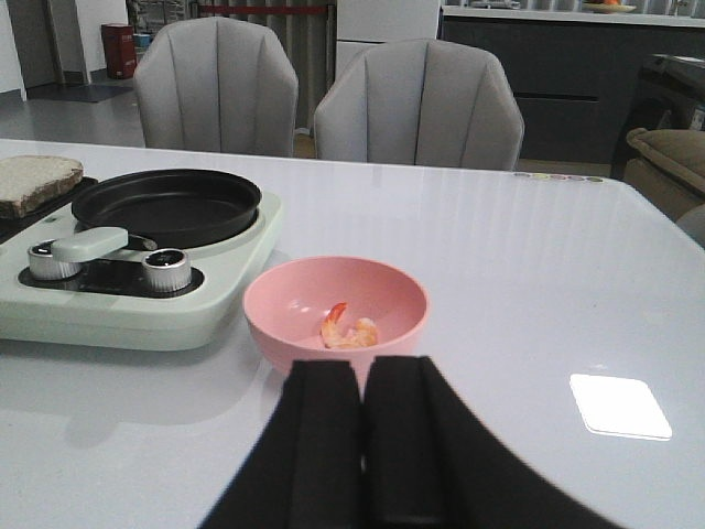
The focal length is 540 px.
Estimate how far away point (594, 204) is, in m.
0.76
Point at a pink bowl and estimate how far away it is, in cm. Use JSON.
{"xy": [288, 302], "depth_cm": 42.3}
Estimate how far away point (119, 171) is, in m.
0.81
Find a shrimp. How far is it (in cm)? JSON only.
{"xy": [364, 335], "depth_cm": 41.5}
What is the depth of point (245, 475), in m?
0.08
